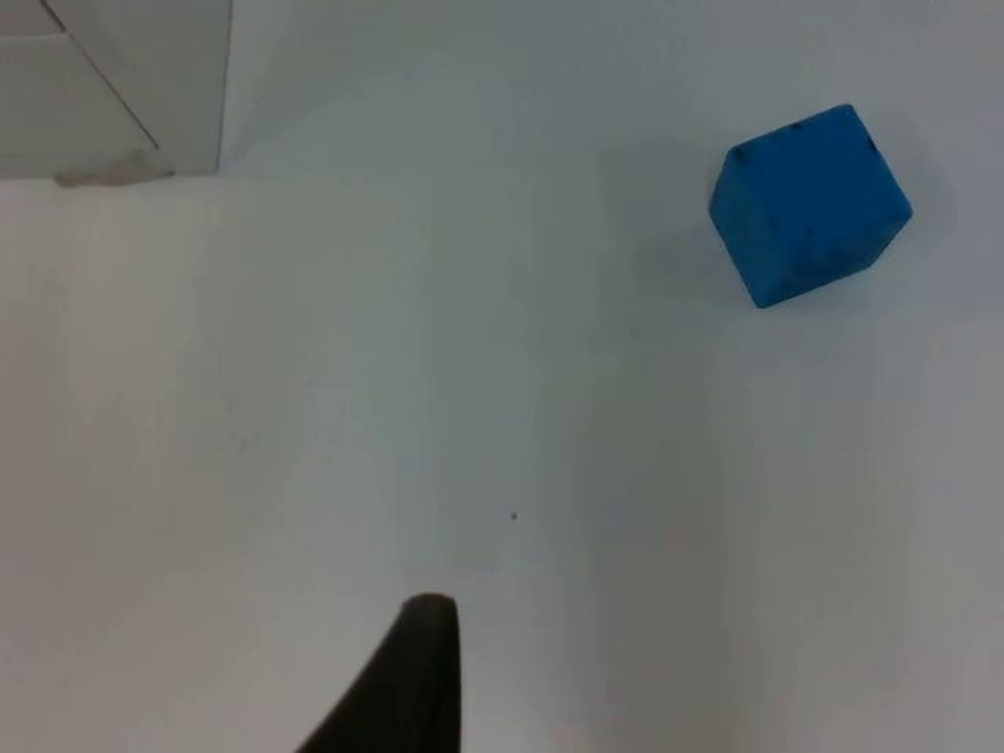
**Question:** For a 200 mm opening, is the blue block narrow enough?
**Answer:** Yes.

